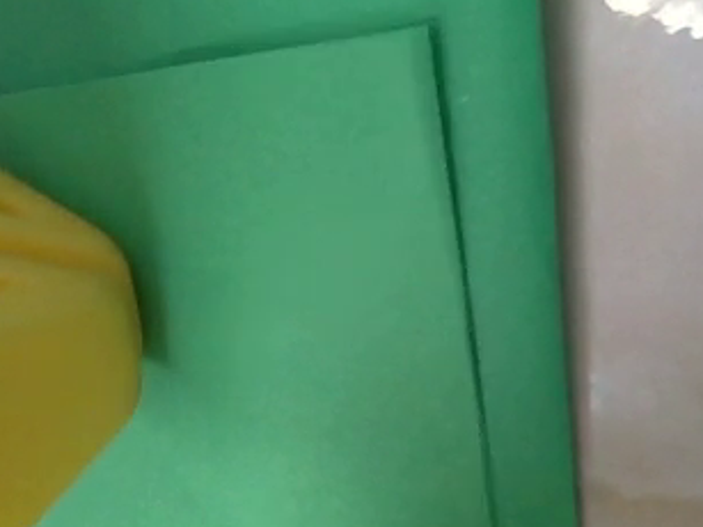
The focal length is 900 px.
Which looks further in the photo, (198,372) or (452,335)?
(198,372)

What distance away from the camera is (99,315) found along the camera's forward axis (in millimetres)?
87

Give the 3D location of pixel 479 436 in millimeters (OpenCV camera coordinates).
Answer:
(11, 15, 74)

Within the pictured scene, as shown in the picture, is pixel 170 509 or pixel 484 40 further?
pixel 170 509

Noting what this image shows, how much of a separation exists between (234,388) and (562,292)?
0.039 metres

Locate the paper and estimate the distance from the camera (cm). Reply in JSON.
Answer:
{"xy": [275, 365], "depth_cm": 8.8}

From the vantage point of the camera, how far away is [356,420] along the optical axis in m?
0.083

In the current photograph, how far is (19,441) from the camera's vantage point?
0.080 metres

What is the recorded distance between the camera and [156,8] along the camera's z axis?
0.292 ft

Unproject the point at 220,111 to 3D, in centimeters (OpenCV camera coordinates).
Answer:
(-1.2, -1.4, 8.5)

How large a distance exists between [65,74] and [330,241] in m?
0.041

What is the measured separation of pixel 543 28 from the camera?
0.066 meters

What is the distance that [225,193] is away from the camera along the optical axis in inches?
3.43

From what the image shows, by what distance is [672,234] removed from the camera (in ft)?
0.203

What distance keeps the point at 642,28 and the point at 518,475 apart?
3.6 centimetres

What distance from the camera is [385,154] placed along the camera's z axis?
2.92 inches
